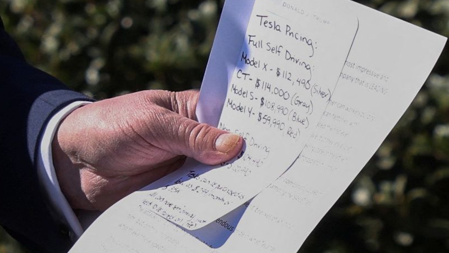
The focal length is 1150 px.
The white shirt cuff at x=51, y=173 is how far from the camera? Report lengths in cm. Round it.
Roughly 98cm.

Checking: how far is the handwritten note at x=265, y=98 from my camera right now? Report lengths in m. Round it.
Roughly 0.90m.

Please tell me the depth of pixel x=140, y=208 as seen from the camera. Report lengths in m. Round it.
Roughly 0.90m.

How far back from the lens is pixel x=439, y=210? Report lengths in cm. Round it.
Roughly 123cm.

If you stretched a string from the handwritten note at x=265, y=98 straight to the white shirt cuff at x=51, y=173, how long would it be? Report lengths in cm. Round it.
Roughly 21cm.

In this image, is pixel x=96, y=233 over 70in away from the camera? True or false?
False.

